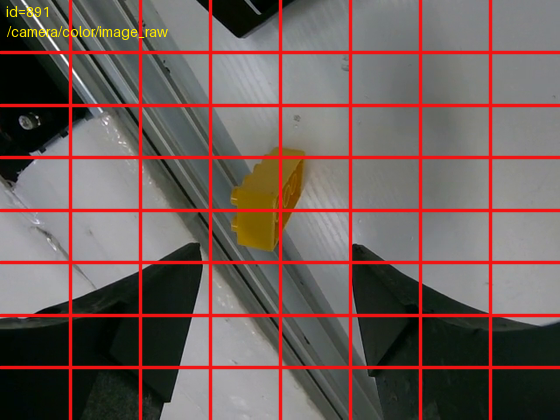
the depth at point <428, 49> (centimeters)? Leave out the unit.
16.9

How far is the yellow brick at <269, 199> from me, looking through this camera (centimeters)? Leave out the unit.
15.8

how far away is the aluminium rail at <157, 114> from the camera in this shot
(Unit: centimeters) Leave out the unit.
23.7

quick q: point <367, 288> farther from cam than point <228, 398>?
No.

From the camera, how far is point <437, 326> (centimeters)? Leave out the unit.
6.4

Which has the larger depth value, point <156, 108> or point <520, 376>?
point <156, 108>

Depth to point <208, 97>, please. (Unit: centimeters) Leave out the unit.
21.0

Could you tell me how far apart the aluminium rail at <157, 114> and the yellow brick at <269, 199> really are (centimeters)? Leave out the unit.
13.0

